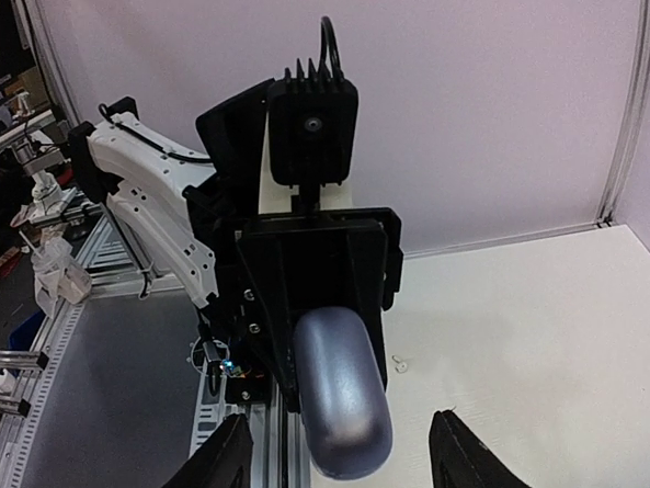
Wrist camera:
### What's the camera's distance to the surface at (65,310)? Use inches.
28.0

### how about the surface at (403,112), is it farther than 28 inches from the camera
No

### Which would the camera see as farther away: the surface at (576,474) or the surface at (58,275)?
surface at (58,275)

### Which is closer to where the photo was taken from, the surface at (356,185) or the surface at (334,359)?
surface at (334,359)

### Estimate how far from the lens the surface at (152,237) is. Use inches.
17.3

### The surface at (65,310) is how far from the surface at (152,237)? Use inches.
19.5

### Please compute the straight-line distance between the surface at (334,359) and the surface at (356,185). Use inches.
21.8

